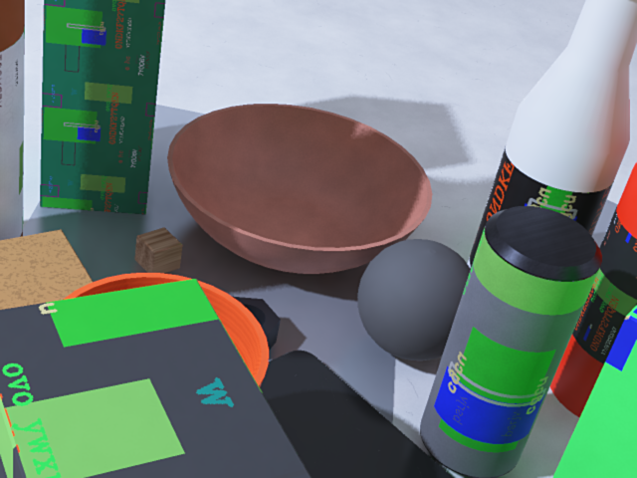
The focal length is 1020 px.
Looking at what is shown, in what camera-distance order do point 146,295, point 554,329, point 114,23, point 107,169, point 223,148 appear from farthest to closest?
point 223,148
point 107,169
point 114,23
point 554,329
point 146,295

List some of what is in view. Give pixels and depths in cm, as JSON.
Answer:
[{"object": "ball", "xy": [412, 298], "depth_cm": 53.0}, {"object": "can", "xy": [508, 339], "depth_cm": 45.3}]

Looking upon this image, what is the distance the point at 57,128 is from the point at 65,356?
334 millimetres

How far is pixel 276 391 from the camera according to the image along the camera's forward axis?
0.52 metres

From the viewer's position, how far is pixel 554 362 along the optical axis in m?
0.47

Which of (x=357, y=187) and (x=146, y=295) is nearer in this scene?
(x=146, y=295)

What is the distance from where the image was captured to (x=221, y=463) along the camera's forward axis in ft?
0.87

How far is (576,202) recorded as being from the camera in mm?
529

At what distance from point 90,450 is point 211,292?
0.18 meters

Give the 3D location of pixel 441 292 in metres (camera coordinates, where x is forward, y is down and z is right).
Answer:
(0.531, 0.028, 0.064)

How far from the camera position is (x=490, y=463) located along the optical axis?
49.8 centimetres

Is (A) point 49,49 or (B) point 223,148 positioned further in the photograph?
(B) point 223,148

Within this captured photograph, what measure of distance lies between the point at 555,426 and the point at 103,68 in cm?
31.9

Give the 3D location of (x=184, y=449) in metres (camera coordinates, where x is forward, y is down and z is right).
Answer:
(0.267, 0.055, -0.035)

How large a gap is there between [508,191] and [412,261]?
2.50 inches

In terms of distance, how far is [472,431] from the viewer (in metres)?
0.49

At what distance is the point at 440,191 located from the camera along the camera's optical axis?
72.5cm

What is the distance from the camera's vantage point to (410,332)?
534 mm
